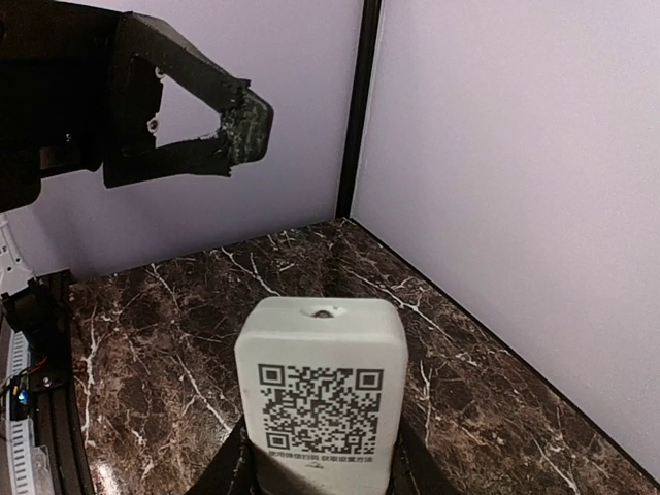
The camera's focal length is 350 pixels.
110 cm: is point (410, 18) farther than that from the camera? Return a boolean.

false

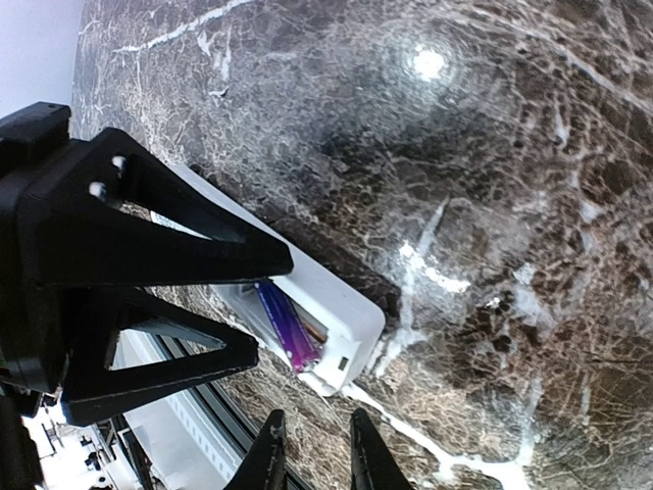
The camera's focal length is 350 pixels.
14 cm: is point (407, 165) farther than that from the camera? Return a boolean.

false

